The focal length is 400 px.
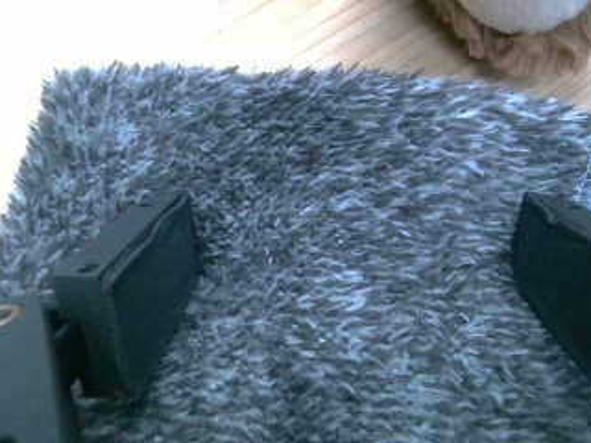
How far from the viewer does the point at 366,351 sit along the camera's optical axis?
0.280 ft

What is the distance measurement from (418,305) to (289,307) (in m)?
0.03

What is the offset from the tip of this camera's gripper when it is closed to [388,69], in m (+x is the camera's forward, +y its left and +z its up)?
(0.023, -0.017, 0.046)

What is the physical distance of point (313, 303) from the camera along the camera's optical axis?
0.09 meters

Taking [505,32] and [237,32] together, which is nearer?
[505,32]

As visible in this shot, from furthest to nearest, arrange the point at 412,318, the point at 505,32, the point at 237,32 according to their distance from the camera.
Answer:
the point at 237,32 > the point at 505,32 > the point at 412,318

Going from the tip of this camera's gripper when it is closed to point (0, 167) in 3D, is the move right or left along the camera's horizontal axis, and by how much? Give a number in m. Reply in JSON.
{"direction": "left", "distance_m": 0.099}

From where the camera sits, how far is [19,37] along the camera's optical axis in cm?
14.3

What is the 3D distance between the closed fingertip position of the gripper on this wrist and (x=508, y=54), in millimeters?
71

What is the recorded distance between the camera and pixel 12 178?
121 millimetres

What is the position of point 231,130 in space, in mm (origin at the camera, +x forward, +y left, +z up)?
(102, 16, 23)

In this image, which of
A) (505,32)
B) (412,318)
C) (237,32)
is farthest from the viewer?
(237,32)

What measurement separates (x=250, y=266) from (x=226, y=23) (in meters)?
0.09

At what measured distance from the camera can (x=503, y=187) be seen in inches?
3.68

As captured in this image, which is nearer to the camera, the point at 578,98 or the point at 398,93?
the point at 398,93

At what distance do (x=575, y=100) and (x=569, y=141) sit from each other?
0.04 metres

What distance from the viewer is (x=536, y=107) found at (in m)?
0.10

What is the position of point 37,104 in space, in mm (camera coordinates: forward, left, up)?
(131, 80, 37)

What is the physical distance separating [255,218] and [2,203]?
74 millimetres

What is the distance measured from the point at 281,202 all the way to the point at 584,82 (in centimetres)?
11.0

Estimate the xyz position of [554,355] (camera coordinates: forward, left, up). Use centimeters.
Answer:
(8.1, -5.5, -2.9)

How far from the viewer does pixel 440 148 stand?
0.317ft

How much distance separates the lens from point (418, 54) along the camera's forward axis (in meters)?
0.13

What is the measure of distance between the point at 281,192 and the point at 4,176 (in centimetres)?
8.3

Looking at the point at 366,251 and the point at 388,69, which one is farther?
the point at 388,69

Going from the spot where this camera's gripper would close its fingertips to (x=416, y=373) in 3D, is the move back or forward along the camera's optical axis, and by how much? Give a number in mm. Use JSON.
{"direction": "back", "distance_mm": 24}

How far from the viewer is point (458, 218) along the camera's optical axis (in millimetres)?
93
